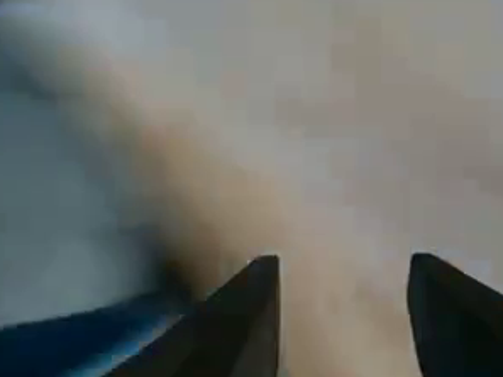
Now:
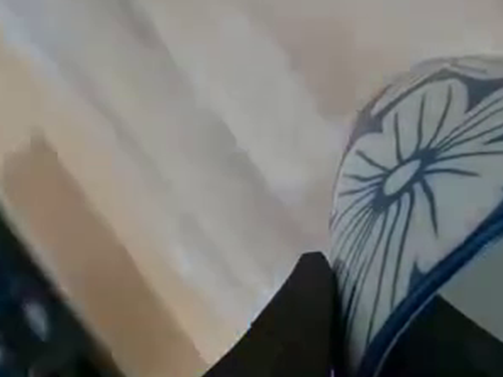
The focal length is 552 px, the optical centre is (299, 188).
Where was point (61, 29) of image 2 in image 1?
[211, 9]
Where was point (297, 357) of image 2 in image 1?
on the gripper
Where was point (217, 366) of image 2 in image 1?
on the gripper
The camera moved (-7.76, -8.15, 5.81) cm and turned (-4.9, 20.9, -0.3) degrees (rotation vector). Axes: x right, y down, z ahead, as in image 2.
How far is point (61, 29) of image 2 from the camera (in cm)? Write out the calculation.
Same point in image 1: (211, 9)
Lens distortion: small
With the camera's turn undone = (211, 9) rotated by (4.9, -20.9, 0.3) degrees = (-26, -77)
Shift in y = -77 − 29 = -106 px
Pixels from centre = -77 − 188 = -265 px
Depth = (focal length × move down − pixels from centre × move ahead) ÷ shift = (552 × (-8.15) − (-265) × 5.81) ÷ (-106) = (-4498.8 − (-1539.65)) ÷ (-106) = -2959.15 ÷ (-106) = 27.9 cm
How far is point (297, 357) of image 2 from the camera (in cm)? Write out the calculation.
Same point in image 1: it moves with the camera, so can't triangulate
Depth by eye ≈ 6.5 cm
